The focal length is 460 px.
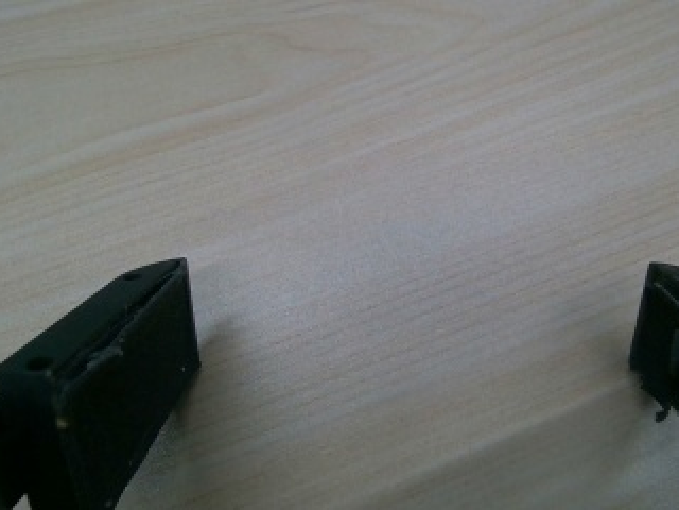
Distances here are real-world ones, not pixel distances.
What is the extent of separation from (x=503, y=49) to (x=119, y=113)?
12.1 centimetres

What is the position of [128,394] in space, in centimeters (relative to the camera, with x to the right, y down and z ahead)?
(-3.2, 2.1, 7.2)

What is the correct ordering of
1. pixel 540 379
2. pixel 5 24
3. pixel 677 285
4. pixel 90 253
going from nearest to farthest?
pixel 677 285
pixel 540 379
pixel 90 253
pixel 5 24

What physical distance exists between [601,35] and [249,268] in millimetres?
130

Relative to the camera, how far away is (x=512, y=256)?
11.2 cm

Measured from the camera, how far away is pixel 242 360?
10.9cm

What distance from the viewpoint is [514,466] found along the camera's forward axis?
9.3 centimetres

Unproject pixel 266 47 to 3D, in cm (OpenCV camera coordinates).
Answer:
(-2.3, -6.7, 15.1)

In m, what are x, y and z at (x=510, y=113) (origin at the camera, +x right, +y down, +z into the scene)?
(0.050, -0.041, 0.130)

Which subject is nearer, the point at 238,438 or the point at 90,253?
the point at 238,438

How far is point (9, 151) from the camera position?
0.471 ft

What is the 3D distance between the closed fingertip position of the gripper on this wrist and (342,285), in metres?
0.017

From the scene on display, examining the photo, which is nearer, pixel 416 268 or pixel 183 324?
pixel 183 324

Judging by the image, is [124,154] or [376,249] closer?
[376,249]

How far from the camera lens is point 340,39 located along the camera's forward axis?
5.87 inches

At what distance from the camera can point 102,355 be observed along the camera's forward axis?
2.62 inches

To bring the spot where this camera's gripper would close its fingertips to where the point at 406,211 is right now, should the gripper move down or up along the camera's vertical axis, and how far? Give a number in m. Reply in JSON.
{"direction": "up", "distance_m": 0.019}

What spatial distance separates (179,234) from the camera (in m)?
0.125

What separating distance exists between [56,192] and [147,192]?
0.088 feet

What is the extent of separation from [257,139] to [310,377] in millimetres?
71

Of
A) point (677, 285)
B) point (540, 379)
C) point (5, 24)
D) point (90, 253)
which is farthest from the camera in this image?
point (5, 24)

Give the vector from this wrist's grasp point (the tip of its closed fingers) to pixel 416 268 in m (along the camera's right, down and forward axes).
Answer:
(0.002, -0.004, 0.001)

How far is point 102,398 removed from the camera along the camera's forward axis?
0.218ft

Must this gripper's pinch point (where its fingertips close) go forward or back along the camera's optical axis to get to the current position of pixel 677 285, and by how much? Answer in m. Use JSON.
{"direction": "back", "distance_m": 0.038}

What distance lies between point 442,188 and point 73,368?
0.303ft

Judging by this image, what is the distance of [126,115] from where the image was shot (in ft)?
0.475

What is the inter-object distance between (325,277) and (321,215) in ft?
0.058
